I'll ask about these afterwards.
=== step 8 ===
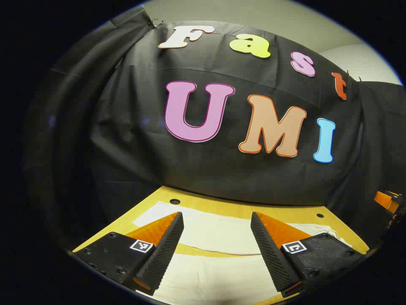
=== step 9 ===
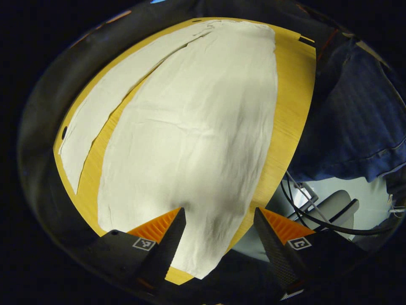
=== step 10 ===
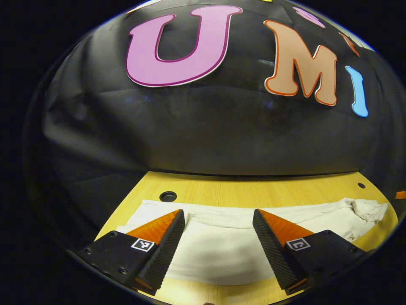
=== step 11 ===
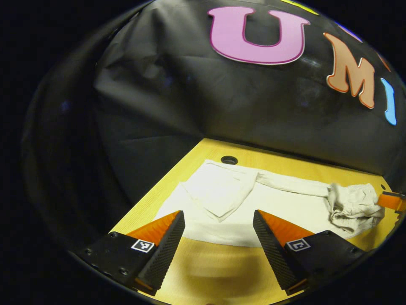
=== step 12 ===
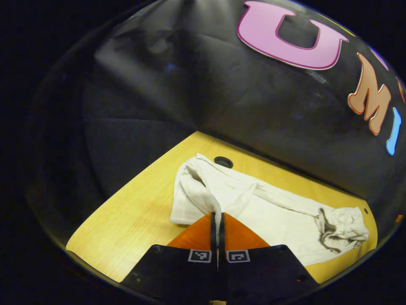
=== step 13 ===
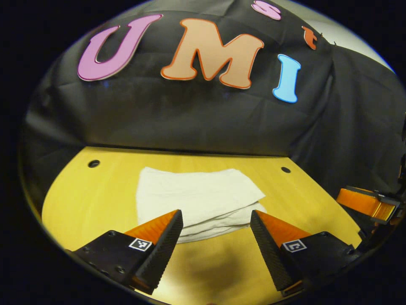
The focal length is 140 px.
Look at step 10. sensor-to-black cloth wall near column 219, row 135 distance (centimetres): 35.0
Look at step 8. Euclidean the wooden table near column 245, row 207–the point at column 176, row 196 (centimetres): 35.0
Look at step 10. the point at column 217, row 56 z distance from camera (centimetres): 23.0
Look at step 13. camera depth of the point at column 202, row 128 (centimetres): 48.6
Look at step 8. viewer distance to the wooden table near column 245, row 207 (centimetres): 58.5
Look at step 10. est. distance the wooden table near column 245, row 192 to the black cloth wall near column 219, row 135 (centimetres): 21.5
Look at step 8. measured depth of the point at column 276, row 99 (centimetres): 50.1
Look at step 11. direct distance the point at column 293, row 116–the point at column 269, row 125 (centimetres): 8.6
